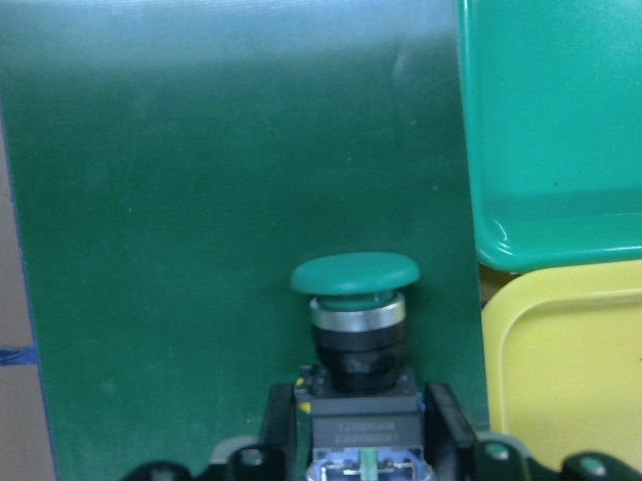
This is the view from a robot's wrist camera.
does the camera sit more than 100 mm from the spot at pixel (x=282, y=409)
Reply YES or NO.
YES

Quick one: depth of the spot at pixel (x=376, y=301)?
~142 mm

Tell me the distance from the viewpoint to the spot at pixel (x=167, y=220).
~156 mm

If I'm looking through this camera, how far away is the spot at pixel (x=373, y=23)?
~152 mm

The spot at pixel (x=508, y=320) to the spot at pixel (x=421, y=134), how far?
~95 mm

